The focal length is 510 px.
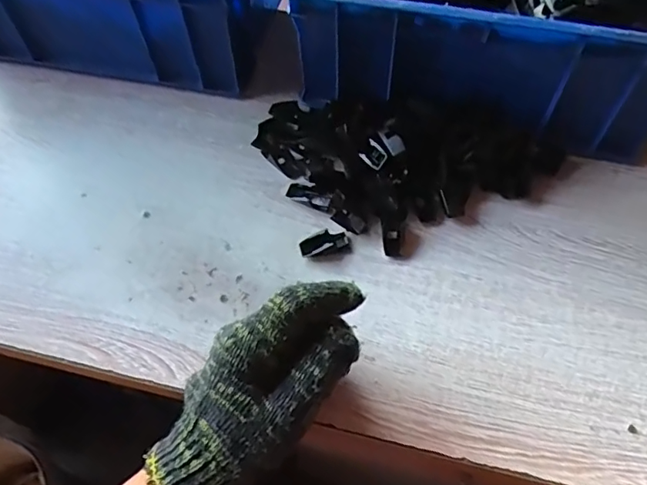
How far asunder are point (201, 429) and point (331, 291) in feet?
0.361

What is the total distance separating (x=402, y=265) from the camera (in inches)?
16.66

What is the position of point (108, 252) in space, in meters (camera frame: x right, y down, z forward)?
(-0.181, 0.009, 0.433)

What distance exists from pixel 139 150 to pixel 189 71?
0.097 meters

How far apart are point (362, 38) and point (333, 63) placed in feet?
0.124

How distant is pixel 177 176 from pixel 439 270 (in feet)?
0.841

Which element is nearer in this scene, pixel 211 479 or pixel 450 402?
pixel 211 479

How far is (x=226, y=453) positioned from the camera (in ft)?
0.940

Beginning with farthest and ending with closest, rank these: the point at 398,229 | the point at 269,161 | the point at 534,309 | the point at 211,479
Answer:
the point at 269,161
the point at 398,229
the point at 534,309
the point at 211,479

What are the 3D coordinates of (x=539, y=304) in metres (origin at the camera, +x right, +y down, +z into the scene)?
(0.169, 0.049, 0.403)

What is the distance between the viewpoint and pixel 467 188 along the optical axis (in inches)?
17.61

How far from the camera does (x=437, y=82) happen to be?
1.454ft

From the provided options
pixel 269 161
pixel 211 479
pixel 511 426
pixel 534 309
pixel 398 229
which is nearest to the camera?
pixel 211 479

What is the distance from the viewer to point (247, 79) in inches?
21.53

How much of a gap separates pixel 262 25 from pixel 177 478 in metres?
0.451

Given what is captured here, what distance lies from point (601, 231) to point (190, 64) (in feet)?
1.372

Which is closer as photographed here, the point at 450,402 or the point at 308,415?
the point at 308,415

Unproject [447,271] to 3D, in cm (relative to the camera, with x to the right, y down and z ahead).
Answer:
(10.2, 2.4, 42.1)

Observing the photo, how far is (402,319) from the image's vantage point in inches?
15.67

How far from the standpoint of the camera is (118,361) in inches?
15.02

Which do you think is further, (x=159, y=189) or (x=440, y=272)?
(x=159, y=189)

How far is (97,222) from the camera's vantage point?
1.478ft

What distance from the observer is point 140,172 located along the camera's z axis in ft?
1.593
